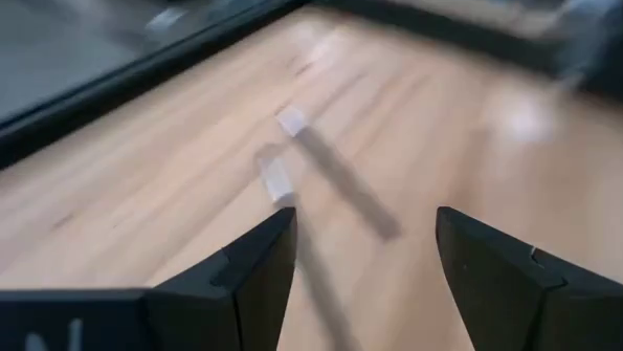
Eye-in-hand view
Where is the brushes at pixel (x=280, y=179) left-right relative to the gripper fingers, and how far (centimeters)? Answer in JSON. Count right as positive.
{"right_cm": -4.8}

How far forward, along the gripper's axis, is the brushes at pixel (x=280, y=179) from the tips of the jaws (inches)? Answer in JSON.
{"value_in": 4.1}

